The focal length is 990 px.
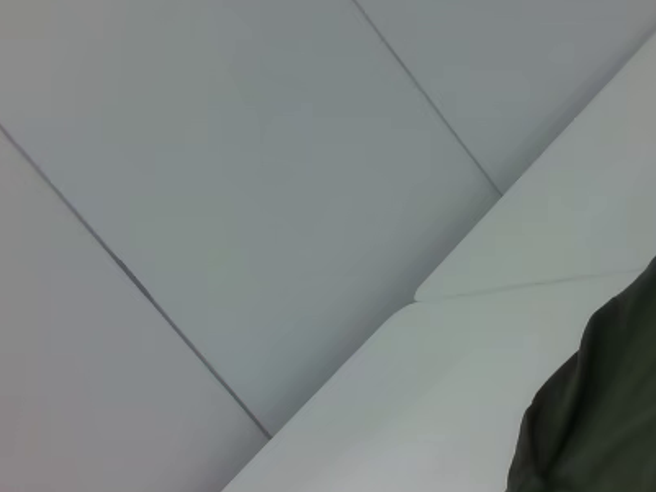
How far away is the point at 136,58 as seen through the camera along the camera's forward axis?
3.337 feet

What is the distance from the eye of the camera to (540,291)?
84.4 cm

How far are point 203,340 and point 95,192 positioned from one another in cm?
18.9

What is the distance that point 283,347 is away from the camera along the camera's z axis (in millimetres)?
1066

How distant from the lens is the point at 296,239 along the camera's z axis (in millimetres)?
1082

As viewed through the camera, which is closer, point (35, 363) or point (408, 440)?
point (408, 440)

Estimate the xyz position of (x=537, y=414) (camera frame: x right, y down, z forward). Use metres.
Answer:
(0.130, 0.104, 0.619)

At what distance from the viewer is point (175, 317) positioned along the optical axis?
40.16 inches

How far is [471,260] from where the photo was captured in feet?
3.400

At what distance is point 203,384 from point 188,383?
1.6cm

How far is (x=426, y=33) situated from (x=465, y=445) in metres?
0.604

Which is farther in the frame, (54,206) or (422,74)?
(422,74)

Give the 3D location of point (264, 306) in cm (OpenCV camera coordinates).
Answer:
(-6.8, 6.5, 106.1)

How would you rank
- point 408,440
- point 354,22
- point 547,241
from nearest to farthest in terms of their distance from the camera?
point 408,440 < point 547,241 < point 354,22

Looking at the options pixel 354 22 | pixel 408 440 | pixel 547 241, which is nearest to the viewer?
pixel 408 440

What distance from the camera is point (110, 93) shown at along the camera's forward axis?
1.004 m

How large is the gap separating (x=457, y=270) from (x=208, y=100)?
1.048 feet

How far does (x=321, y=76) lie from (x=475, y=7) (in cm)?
22.4

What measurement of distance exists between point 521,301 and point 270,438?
338 millimetres

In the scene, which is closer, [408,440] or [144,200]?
[408,440]

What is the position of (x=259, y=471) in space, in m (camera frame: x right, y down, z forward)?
(-0.066, 0.216, 0.956)

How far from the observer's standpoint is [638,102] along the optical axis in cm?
110.1

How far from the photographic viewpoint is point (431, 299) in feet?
3.353
